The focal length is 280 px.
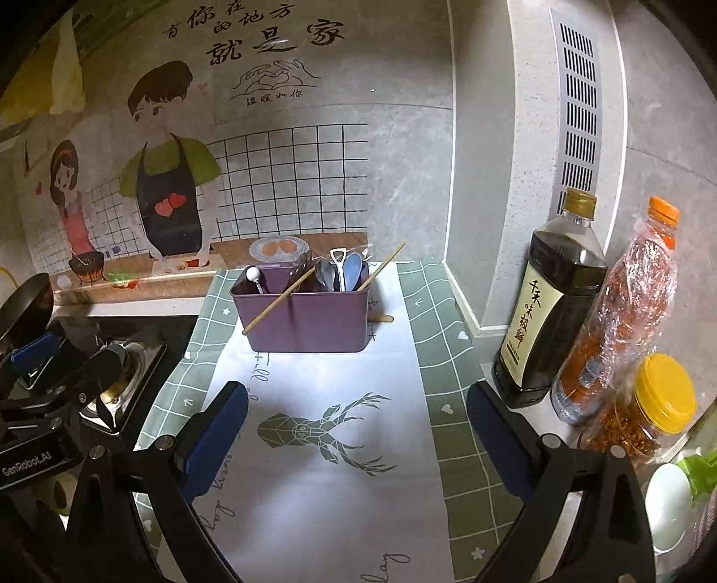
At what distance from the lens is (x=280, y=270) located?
0.409 meters

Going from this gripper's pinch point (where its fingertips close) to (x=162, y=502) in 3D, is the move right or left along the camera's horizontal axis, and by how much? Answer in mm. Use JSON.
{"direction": "left", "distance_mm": 48}

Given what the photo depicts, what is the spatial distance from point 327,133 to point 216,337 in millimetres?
385

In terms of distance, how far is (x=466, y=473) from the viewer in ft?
0.780

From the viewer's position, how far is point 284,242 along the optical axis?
49.2 centimetres

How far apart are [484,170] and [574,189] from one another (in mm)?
140

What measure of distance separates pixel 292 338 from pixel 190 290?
322 millimetres

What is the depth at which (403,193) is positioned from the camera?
0.441 m

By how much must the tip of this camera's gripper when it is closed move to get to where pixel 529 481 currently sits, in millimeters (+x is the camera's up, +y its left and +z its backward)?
(-14, -48, 74)

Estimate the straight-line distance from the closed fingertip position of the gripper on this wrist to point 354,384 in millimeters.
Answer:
237

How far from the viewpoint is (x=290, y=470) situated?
0.832ft

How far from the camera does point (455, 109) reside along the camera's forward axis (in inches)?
13.69

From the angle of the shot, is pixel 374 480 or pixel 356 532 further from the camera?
pixel 374 480

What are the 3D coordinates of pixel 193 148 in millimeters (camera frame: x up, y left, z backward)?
(282, 295, -372)

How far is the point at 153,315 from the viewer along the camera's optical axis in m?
0.483

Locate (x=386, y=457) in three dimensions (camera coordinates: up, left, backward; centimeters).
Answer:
(-16.6, -3.1, -26.7)

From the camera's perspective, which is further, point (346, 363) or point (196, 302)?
point (196, 302)

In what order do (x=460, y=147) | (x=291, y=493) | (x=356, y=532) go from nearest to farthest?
(x=356, y=532)
(x=291, y=493)
(x=460, y=147)

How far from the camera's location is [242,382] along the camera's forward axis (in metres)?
0.357

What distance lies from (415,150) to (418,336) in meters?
0.304

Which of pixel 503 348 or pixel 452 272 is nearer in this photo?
pixel 503 348

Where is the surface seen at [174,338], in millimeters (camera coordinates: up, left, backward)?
(-62, 335, -423)

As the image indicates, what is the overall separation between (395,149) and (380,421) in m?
0.404

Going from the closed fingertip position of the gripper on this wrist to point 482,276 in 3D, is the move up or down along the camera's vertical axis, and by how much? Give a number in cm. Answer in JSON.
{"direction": "up", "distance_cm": 7.4}

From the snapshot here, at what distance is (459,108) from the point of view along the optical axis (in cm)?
33.5

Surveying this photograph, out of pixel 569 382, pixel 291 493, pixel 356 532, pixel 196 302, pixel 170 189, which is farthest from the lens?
pixel 196 302

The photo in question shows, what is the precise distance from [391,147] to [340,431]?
421 millimetres
